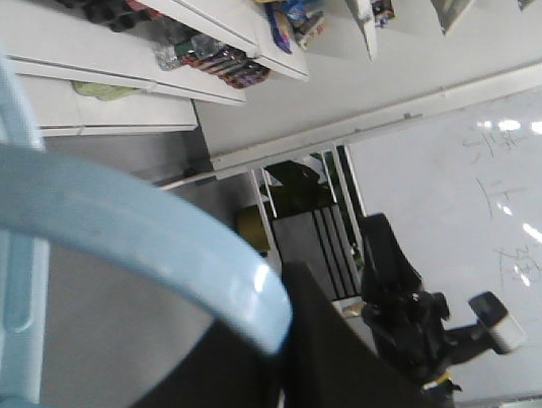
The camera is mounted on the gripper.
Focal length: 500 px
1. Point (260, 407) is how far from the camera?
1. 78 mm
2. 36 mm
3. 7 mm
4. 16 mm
1
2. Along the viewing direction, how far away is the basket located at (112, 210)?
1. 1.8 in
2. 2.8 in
2
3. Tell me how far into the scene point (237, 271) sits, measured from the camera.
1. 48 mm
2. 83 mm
2
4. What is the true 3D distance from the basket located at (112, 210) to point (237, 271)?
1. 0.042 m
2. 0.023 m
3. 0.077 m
2
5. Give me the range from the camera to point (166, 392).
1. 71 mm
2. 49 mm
1
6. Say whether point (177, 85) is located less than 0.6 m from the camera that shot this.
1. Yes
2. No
2
